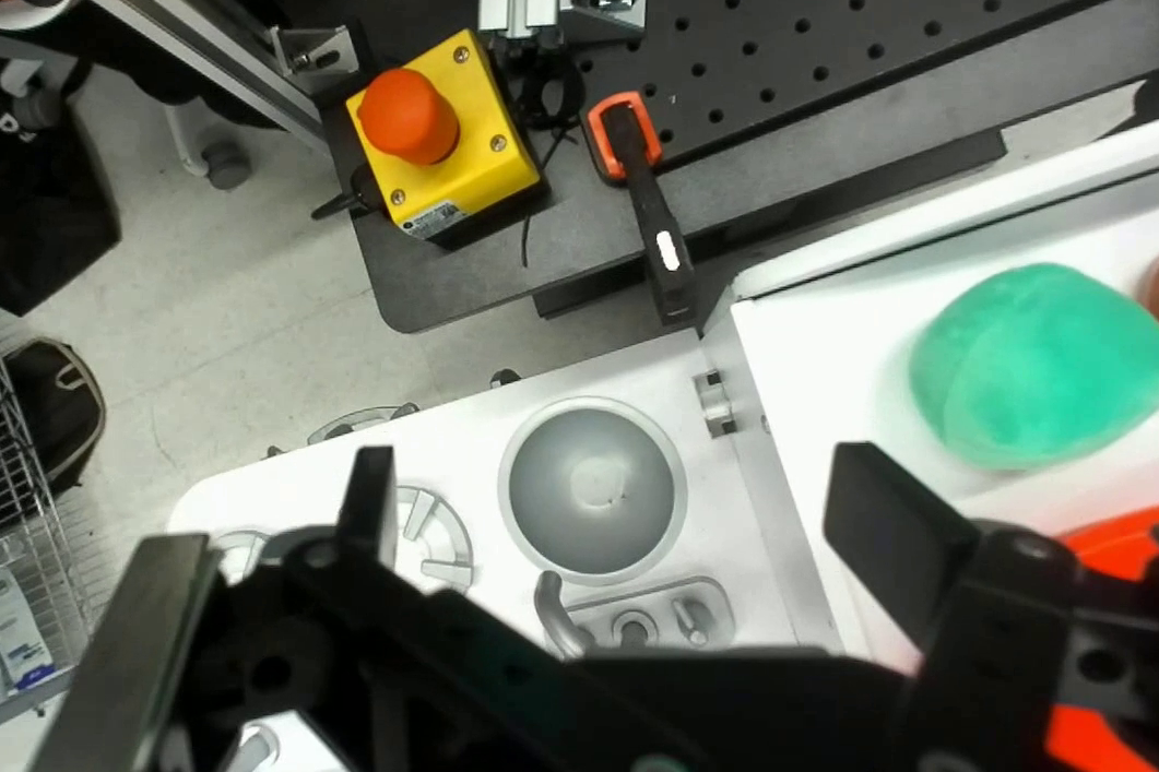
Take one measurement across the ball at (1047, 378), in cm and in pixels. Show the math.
Physical size ≈ 5.9 cm
Edge pixels: (978, 283), (1098, 449)
Size in the image = √((1098 - 978)² + (449 - 283)²) = 205 px
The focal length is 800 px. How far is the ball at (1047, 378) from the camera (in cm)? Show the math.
Distance from the camera = focal length × physical size / size in the image = 800 × 5.9 / 205 = 23.0 cm
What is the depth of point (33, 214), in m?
1.36
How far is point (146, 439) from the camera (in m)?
1.36
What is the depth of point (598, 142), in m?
0.41
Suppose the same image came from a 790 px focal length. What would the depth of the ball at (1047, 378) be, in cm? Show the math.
Distance from the camera = focal length × physical size / size in the image = 790 × 5.9 / 205 = 22.7 cm
